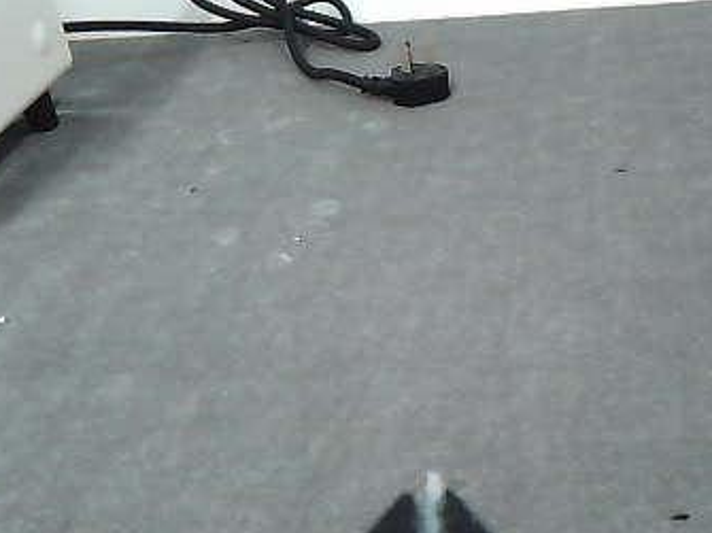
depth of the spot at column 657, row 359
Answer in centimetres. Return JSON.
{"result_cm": 34.3}
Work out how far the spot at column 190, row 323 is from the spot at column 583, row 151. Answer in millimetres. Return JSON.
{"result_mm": 233}
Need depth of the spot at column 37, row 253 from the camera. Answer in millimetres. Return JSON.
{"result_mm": 475}
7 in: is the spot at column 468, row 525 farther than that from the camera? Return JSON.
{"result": false}
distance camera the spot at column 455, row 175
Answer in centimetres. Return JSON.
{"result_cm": 50.1}
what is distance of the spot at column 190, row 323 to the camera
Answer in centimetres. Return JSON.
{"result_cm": 40.4}
